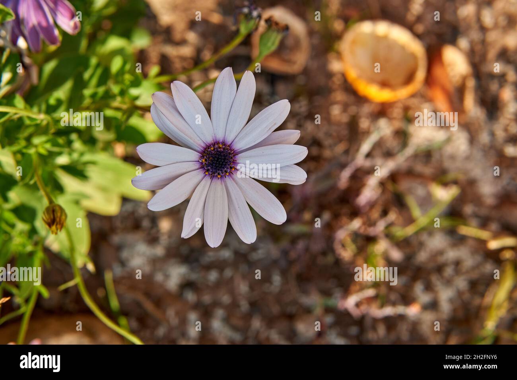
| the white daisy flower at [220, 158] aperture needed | 6.2 cm. |
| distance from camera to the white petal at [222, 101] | 22.4 cm. |
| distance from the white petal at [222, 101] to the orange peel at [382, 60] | 17.8 cm. |
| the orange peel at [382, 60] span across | 5.5 cm. |
